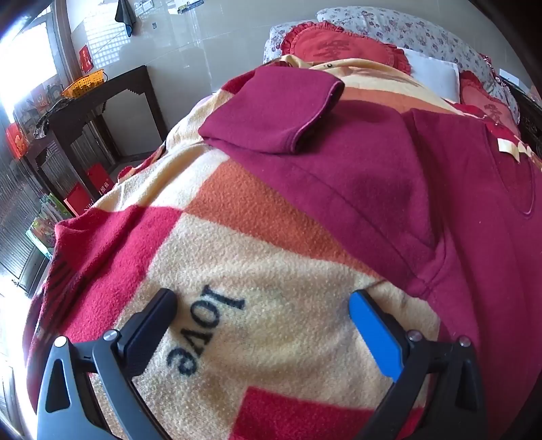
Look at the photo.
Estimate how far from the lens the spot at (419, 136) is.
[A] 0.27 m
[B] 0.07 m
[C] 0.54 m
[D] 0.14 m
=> D
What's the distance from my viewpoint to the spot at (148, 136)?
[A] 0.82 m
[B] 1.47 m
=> B
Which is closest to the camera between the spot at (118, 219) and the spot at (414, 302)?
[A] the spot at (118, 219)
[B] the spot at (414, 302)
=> B
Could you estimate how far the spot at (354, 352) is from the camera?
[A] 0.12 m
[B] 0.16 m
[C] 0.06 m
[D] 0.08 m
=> D
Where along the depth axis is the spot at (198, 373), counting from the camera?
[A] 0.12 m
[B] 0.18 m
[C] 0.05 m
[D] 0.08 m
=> D
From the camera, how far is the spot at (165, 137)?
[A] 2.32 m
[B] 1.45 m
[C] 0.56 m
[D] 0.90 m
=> B
